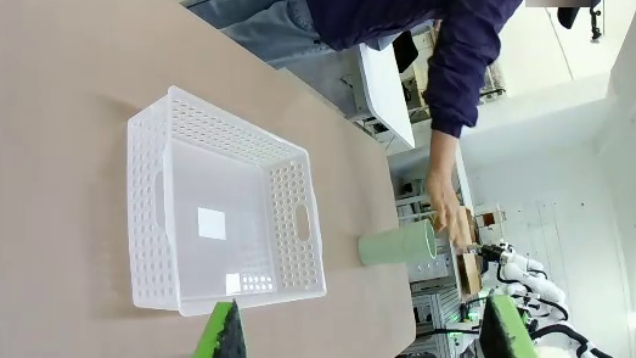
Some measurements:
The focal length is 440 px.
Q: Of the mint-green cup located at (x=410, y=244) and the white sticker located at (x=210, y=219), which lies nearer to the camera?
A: The white sticker
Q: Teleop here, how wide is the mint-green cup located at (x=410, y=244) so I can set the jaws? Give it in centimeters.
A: 7.0 centimeters
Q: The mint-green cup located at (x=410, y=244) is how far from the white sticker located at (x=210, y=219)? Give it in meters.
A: 0.484 meters
